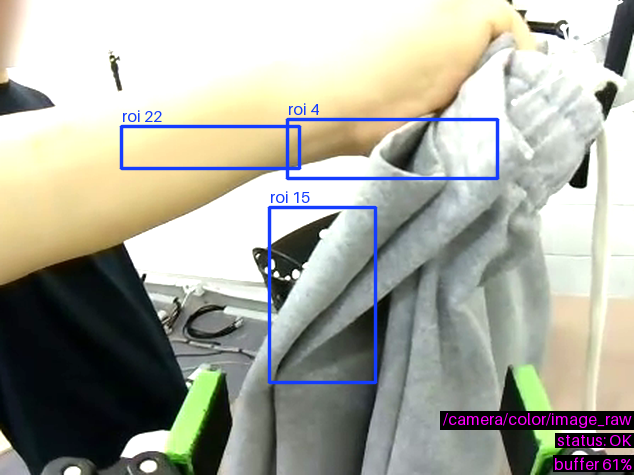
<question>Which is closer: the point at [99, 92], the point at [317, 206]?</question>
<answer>the point at [317, 206]</answer>
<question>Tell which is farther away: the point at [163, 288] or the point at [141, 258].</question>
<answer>the point at [163, 288]</answer>
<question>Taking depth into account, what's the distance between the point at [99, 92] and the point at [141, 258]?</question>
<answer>1.54 meters</answer>
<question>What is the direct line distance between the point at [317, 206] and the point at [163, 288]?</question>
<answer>1.84 meters</answer>
